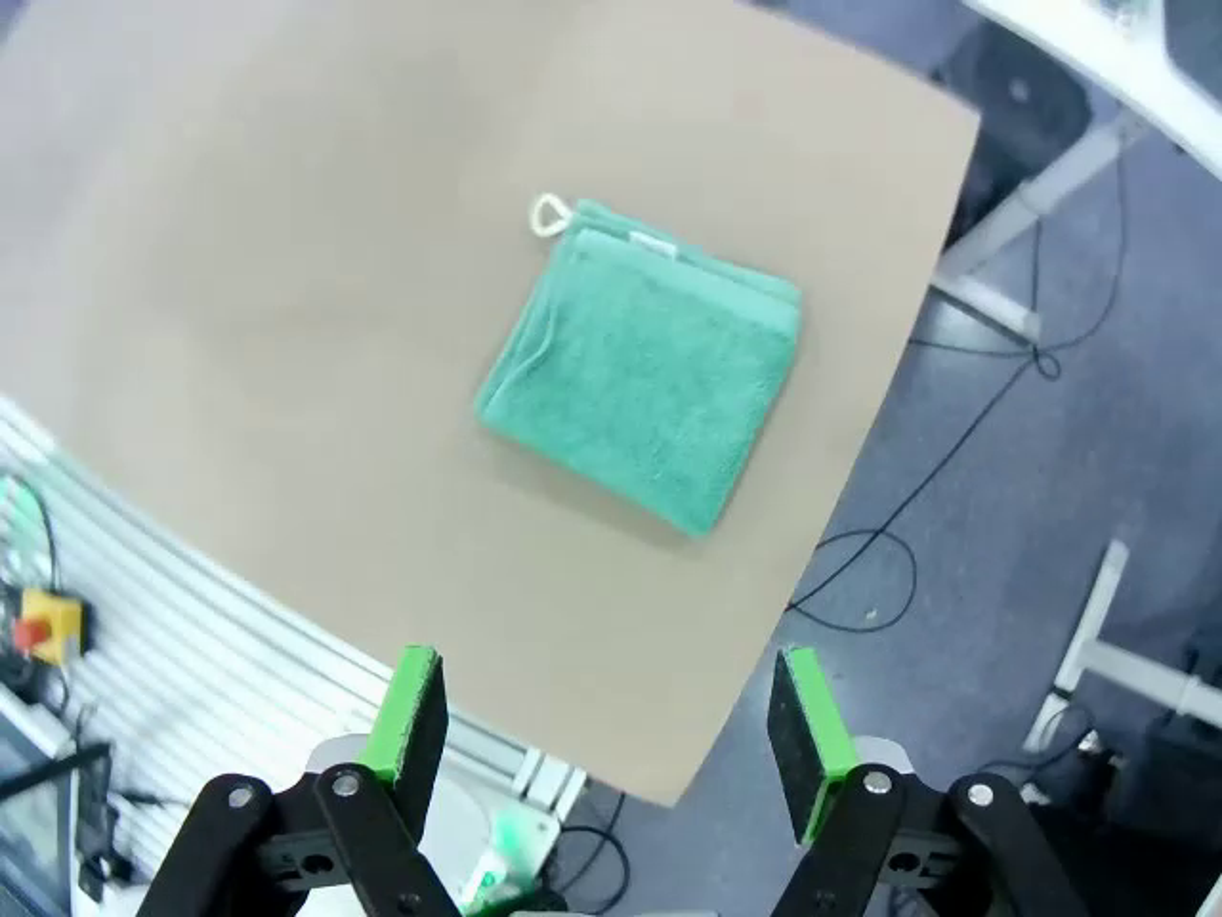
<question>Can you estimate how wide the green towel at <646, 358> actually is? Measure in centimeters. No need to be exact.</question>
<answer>18</answer>
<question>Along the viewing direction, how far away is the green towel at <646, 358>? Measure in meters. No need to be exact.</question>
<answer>0.45</answer>
